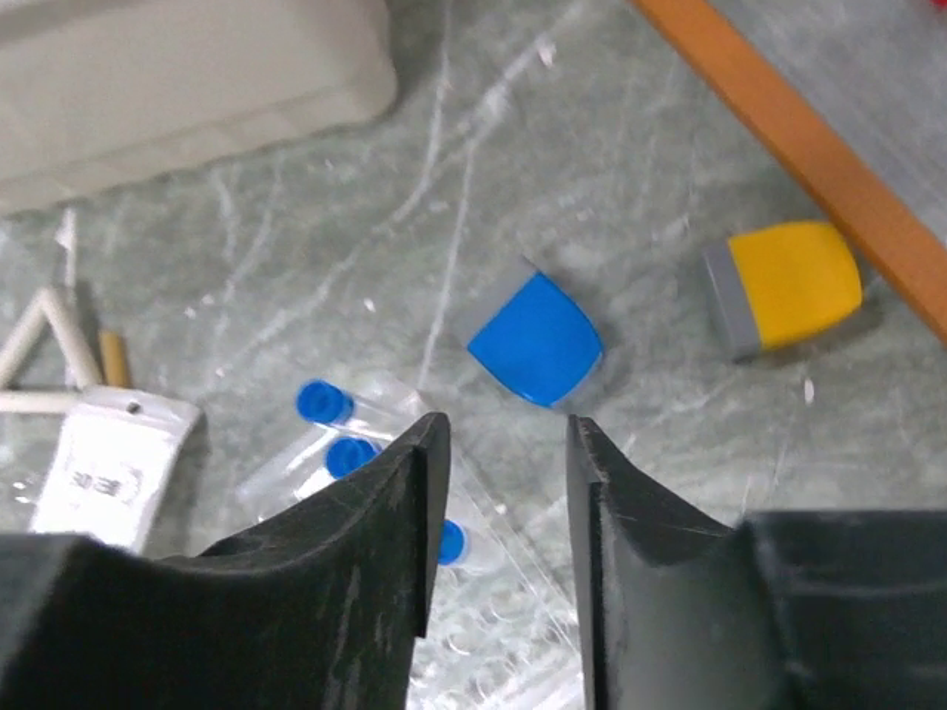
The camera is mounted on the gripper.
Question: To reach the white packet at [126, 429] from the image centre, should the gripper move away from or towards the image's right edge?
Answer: away from

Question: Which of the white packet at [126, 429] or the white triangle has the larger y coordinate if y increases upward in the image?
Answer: the white triangle

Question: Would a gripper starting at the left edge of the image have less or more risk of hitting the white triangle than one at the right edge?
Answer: more

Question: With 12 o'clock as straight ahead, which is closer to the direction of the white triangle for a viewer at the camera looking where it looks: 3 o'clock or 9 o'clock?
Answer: 9 o'clock

